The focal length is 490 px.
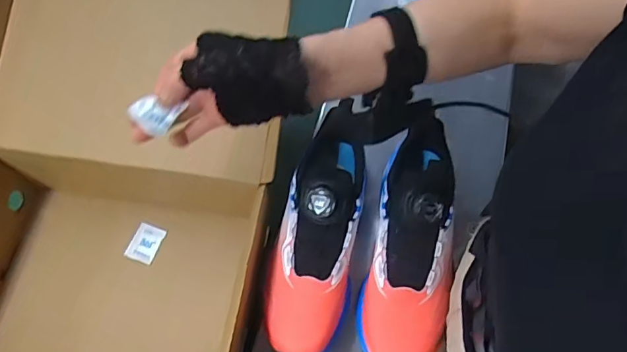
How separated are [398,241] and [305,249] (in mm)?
92

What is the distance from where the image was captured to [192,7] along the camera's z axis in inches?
23.07

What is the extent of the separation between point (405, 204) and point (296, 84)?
0.176 metres

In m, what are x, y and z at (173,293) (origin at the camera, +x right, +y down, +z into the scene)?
(-0.171, 0.143, 0.601)

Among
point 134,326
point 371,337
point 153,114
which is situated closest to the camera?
point 153,114

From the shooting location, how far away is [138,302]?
1.933 feet

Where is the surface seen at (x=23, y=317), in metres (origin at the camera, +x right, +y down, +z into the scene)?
(-0.337, 0.164, 0.574)

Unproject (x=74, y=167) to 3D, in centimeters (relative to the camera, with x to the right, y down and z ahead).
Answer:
(-27.3, -1.0, 56.7)

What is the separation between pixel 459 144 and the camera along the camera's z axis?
53.7 cm

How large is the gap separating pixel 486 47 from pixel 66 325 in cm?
53.5

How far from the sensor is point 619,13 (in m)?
0.360

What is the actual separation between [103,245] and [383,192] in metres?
0.352

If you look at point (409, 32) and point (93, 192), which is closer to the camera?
point (409, 32)

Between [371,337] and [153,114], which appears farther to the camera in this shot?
[371,337]

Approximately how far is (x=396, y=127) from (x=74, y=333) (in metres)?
0.433

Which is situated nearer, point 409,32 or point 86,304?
point 409,32

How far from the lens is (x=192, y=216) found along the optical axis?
0.615 meters

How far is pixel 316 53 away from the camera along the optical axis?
0.371 meters

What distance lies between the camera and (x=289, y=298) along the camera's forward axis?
50.1 centimetres

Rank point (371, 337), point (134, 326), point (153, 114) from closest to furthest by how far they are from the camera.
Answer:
point (153, 114) < point (371, 337) < point (134, 326)

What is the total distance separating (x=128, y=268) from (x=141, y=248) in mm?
28

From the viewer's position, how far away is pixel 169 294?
600 millimetres

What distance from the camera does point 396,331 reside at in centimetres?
48.2
